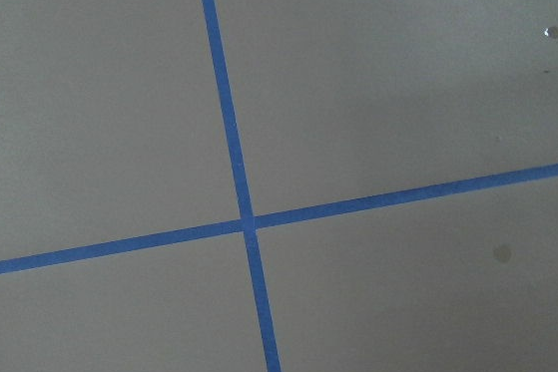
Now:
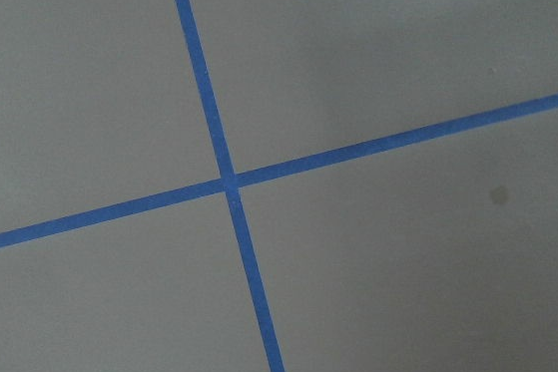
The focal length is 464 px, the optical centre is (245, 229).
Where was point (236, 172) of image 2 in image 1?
[255, 214]
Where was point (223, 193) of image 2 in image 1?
[241, 233]
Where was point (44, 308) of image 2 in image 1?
[67, 326]
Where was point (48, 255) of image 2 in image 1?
[76, 277]
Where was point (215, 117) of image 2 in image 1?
[239, 163]
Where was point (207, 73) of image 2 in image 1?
[235, 124]
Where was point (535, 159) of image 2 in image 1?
[538, 222]
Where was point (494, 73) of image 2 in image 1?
[500, 141]
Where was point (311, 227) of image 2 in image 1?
[322, 270]
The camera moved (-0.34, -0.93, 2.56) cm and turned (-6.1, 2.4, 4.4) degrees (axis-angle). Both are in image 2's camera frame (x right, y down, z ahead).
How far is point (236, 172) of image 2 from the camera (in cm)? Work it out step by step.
Match in image 1: (255, 214)
Lens distortion: small
With the camera's turn undone = (255, 214) rotated by (6.1, -2.4, -4.4) degrees = (232, 164)
Shift in y = 164 − 172 = -8 px, too small to triangulate
Depth by eye ≈ 33.4 cm
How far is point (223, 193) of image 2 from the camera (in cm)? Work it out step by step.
Match in image 1: (241, 233)
Lens distortion: small
With the camera's turn undone = (241, 233) rotated by (6.1, -2.4, -4.4) degrees = (220, 185)
Shift in y = 185 − 193 = -8 px, too small to triangulate
Depth by eye ≈ 33.4 cm
